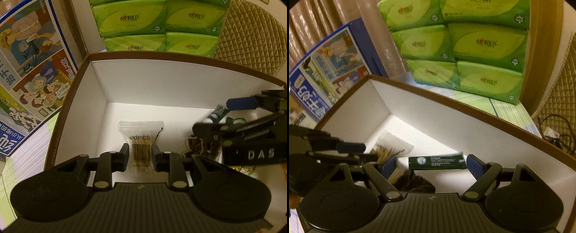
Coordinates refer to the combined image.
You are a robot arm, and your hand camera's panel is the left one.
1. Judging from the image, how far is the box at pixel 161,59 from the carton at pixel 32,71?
Estimated: 19.8 centimeters.
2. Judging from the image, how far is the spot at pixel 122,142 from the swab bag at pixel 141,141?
Estimated: 4.5 centimeters.
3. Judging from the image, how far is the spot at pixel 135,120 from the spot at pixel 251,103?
Estimated: 19.7 centimeters.
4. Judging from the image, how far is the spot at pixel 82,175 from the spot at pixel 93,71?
Estimated: 14.8 centimeters.
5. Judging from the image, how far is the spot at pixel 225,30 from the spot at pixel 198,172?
Estimated: 75.5 centimeters.
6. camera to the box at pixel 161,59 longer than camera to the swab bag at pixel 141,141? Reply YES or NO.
NO
